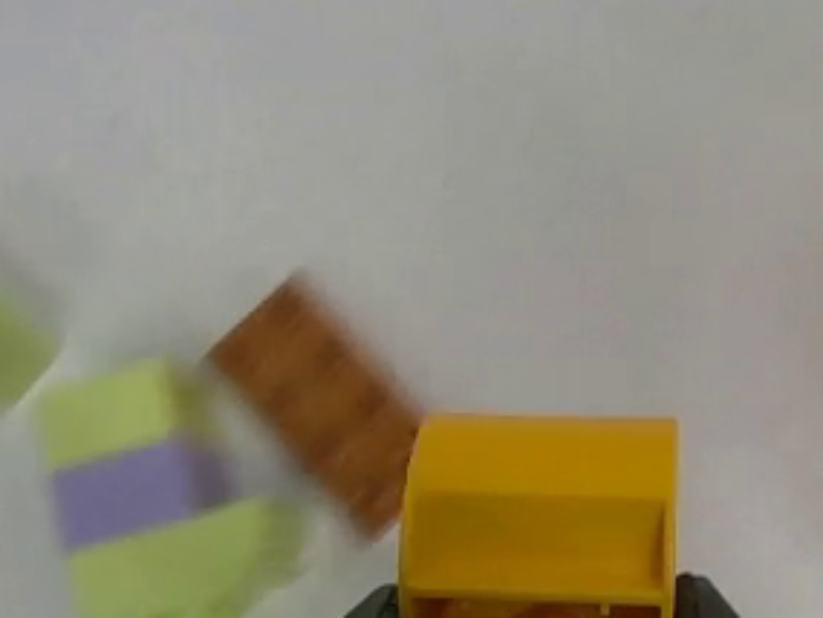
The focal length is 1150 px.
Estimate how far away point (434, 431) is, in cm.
14.2
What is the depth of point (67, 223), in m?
0.299
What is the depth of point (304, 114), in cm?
29.9
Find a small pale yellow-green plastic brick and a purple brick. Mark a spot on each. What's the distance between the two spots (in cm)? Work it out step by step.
Small pale yellow-green plastic brick: pixel (154, 587), depth ≈ 25.3 cm
Purple brick: pixel (166, 480), depth ≈ 25.6 cm
Offset across the image ≈ 2.4 cm
Depth offset = 25.6 - 25.3 = 0.3 cm
Distance = sqrt(offset across the image^2 + depth offset^2) = sqrt(2.4^2 + 0.3^2) = 2.4 cm
